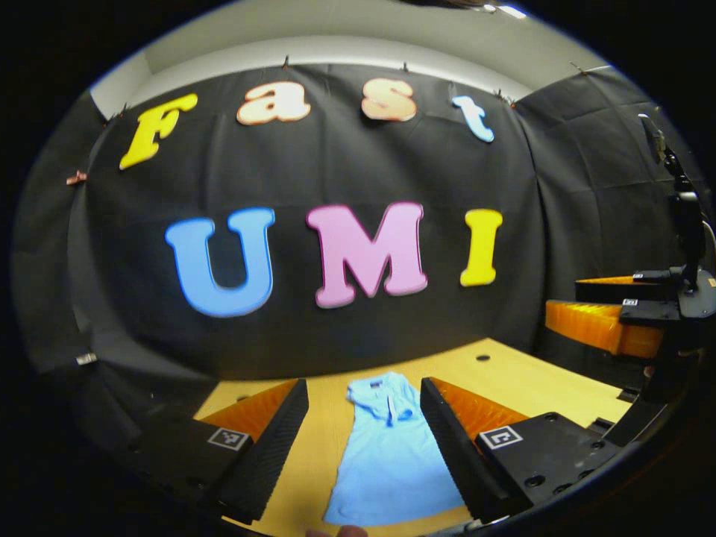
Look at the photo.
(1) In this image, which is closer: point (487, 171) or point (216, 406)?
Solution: point (216, 406)
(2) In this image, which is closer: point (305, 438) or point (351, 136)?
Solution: point (305, 438)
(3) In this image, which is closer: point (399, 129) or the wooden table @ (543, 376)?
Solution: wooden table @ (543, 376)
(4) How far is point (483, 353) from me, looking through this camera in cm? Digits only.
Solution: 75.3
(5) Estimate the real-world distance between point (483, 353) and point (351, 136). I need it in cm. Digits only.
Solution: 98.3
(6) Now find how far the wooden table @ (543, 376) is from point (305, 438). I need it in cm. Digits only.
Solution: 71.0
